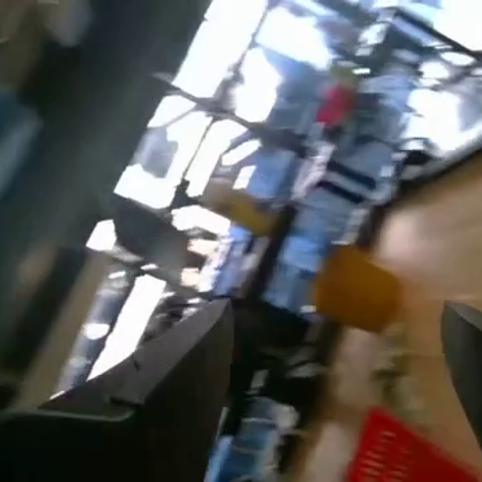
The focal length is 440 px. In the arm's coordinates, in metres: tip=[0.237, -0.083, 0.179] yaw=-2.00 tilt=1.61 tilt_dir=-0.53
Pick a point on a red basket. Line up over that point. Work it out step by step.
Red basket: pixel (396, 457)
Going straight down, the gripper lands: right of the picture
Gap right in the picture ≈ -0.182 m
Gap up in the picture ≈ 0.219 m
Picture right, in the arm's axes = (cos(yaw), sin(yaw)) = (cos(-2.00), sin(-2.00)) = (-0.416, -0.909)
Picture up, in the arm's axes = (-sin(yaw), cos(yaw)) = (0.909, -0.416)
Move = gap right × picture right + gap up × picture up = -0.182 × (-0.416, -0.909) + 0.219 × (0.909, -0.416) = (0.275, 0.074) m
Target = tip + move = (0.237, -0.083) + (0.275, 0.074) = (0.512, -0.009) m
Distance to move = √(0.275² + 0.074²) = 0.285 m
Lined up before the move (within 0.02 m)? 0.285 ≥ 0.02, so no
